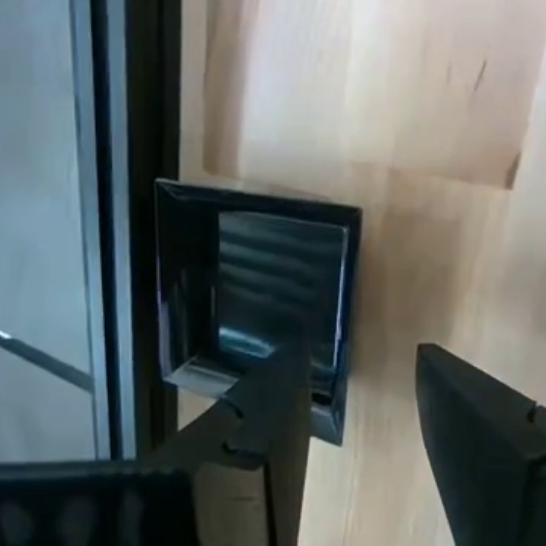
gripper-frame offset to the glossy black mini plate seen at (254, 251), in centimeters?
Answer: 2.8 cm to the left, 1.7 cm up, 3.0 cm forward
